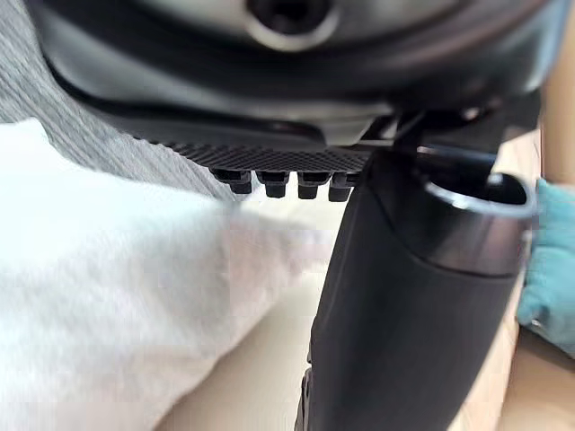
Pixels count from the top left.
**Estimate depth: point 374,337.**
Roughly 5.7 cm from the viewpoint.

**camera to point 410,204 distance pls**
Depth: 4.9 cm.

**Camera-to-point 346,91 range?**
Estimated at 4.6 cm.

**Range to point 140,135?**
Around 6.0 cm.

